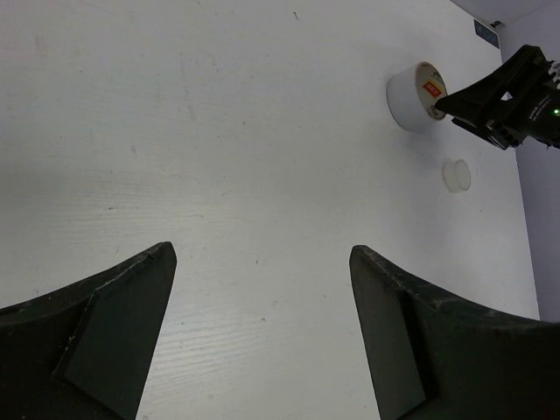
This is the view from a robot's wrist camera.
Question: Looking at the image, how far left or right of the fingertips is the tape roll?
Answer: 19.0 cm right

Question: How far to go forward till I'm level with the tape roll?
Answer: around 33.0 cm

